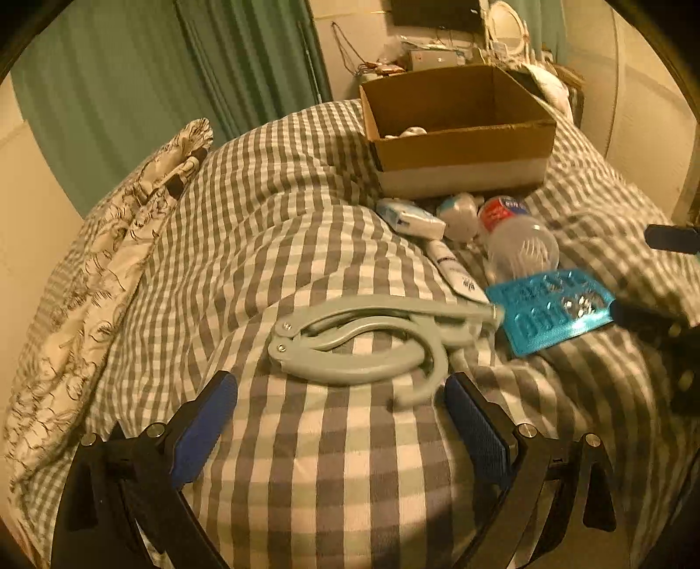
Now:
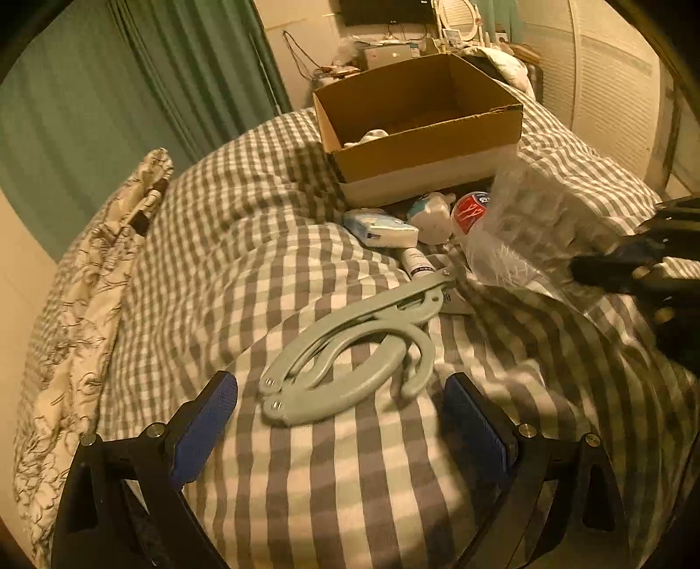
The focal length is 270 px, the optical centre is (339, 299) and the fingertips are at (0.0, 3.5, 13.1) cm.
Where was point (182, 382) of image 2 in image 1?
[200, 335]
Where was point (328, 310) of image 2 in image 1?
[356, 277]
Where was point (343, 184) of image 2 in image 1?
[380, 172]
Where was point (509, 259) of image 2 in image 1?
[526, 262]
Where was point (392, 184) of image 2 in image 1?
[426, 179]
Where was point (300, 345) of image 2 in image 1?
[326, 309]
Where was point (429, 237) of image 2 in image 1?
[455, 234]
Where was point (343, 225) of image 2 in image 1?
[375, 211]
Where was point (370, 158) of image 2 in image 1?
[407, 152]
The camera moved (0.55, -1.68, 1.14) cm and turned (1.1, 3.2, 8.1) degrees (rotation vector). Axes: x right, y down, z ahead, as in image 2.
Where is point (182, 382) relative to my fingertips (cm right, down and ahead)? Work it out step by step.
In image 1: (200, 335)
Lens distortion: too large to triangulate
Estimated depth ≈ 17.0 cm
Right of the camera ≈ -11.8 cm
Down from the camera ≈ 6.2 cm
Offset = (right, down, depth) − fingertips = (-11.8, 6.2, 17.0) − (0.0, 3.5, 13.1) = (-11.8, 2.7, 3.9) cm
Would closing now pinch that exact spot? no
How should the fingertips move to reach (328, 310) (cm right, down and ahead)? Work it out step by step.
In image 1: (356, 277)
Lens distortion: small
With the camera's turn undone = (356, 277) rotated by (-1.1, -3.2, -8.1) degrees = (338, 281)
Parallax in y = 281 − 310 = -29 px
Pixels from centre = 281 − 299 = -18 px
Depth = (focal length × move down − pixels from centre × move ahead) ÷ parallax = (270 × (-1.68) − (-18) × 1.14) ÷ (-29) = (-453.6 − (-20.52)) ÷ (-29) = -433.08 ÷ (-29) = 14.9 cm
Right of the camera = (x − centre x) × depth ÷ focal length = (328 − 339) × 14.9 ÷ 270 = -0.6 cm
Down from the camera = (y − centre y) × depth ÷ focal length = (310 − 299) × 14.9 ÷ 270 = 0.6 cm
Offset = (right, down, depth) − fingertips = (-0.6, 0.6, 14.9) − (0.0, 3.5, 13.1) = (-0.6, -2.9, 1.8) cm
Would closing now pinch that exact spot? no
